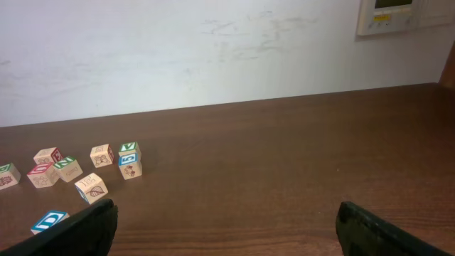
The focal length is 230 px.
Toward which side of the image, left or right, must the pale block at 92,189 move to be horizontally centred?
a) right
b) left
-> a
Given the location of the red-faced cube at 43,176, what camera-frame translation (left/right, up/down, forward/back) would bring the pale block at 92,189 to it?
a) 11 cm right, 1 cm up and 4 cm forward
b) 11 cm left, 1 cm up and 4 cm forward
-> b
